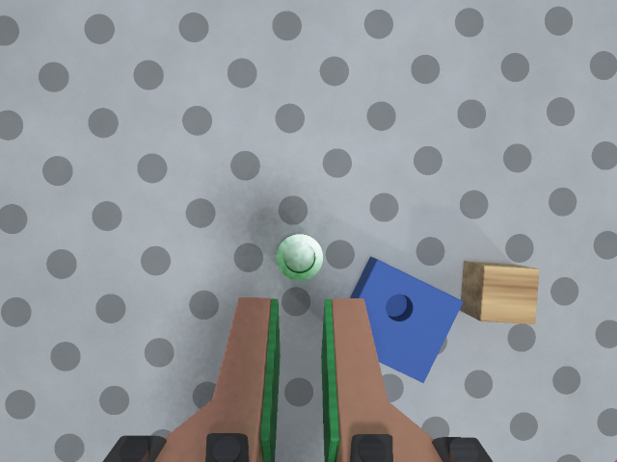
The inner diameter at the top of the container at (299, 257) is 2 cm.
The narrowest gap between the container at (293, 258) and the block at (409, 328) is 3 cm.
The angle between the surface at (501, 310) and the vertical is 90°.
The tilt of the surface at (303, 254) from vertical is 90°.
